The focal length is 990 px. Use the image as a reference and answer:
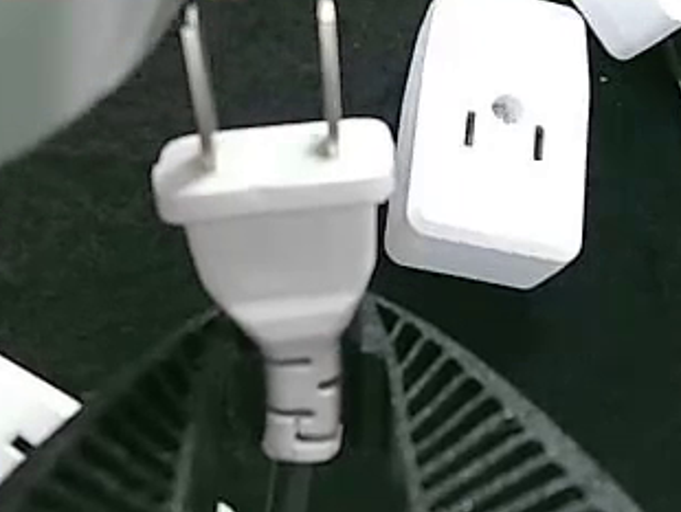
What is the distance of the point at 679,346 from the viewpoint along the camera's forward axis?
0.602 feet

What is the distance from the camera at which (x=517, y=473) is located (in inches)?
3.82

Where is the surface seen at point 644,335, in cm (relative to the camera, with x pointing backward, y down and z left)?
(-18.3, 1.5, -5.6)

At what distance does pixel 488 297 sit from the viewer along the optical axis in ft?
0.585

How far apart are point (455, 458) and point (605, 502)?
16 mm

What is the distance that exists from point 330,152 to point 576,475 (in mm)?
41

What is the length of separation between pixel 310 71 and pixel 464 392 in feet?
0.289

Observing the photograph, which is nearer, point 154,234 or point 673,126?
point 154,234

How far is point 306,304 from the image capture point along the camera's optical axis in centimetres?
11.3

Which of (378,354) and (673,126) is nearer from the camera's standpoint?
(378,354)

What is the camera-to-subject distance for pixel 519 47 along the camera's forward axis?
16.9 cm

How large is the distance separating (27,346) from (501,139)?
8.4 cm

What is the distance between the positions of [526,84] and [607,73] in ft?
0.110

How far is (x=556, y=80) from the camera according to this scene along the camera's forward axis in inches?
6.64

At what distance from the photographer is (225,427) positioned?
11.4 cm

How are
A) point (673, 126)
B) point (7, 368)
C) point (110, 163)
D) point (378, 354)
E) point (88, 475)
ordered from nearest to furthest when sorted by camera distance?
point (88, 475) → point (378, 354) → point (7, 368) → point (110, 163) → point (673, 126)

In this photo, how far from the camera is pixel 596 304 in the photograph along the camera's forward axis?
18.2 cm

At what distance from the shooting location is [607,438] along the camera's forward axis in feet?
0.581

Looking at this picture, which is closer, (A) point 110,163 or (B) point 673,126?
(A) point 110,163

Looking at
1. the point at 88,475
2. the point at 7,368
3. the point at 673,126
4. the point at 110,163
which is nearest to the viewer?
the point at 88,475

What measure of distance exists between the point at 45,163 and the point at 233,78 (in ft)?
0.117

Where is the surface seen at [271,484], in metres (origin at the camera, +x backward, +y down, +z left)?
(-0.164, 0.037, 0.011)

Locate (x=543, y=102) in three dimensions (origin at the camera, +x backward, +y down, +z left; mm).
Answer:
(-167, -26, -34)
